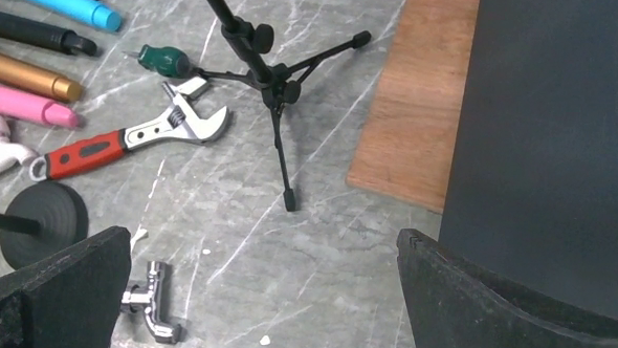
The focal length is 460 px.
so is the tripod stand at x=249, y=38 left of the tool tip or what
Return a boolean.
true

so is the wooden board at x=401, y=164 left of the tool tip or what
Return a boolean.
false

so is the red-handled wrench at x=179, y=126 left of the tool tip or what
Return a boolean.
true

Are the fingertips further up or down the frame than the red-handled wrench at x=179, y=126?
down

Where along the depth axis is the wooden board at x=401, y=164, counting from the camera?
approximately 42.7cm

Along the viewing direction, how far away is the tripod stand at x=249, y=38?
approximately 34.0cm

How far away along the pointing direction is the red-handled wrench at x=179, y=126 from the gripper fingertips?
approximately 28.1cm

